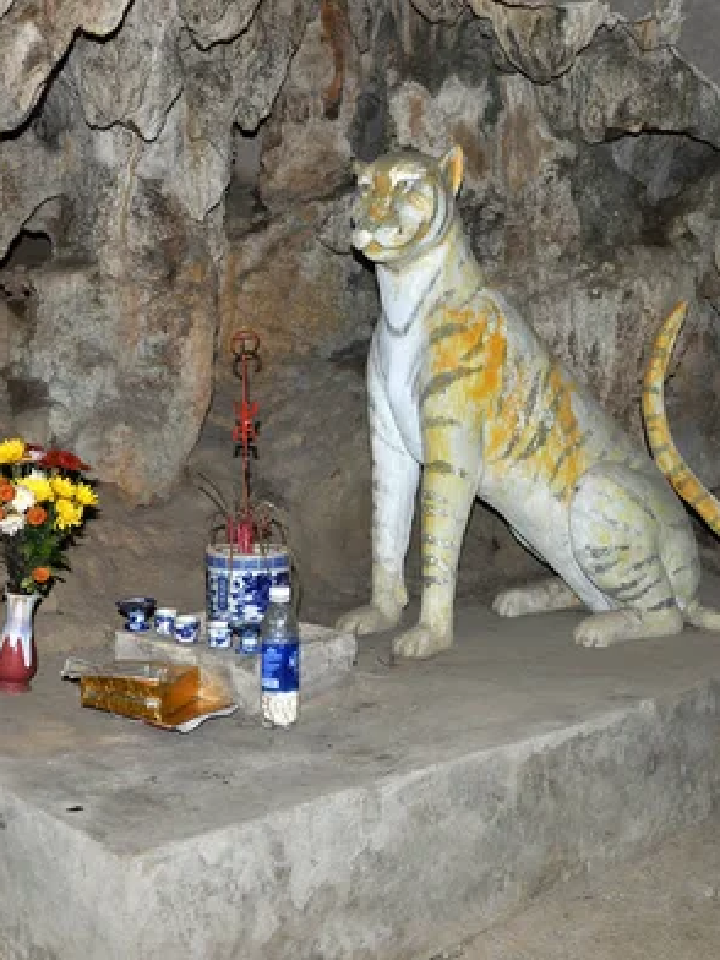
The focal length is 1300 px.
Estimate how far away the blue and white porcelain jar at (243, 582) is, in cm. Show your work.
Edges: (205, 581), (292, 581)
Actual size ≈ 30.8 cm
Size in pixels = 292 - 205 = 87 px
Distance from the camera = focal length · actual size / size in pixels = 1300 · 30.8 / 87 = 460.2 cm
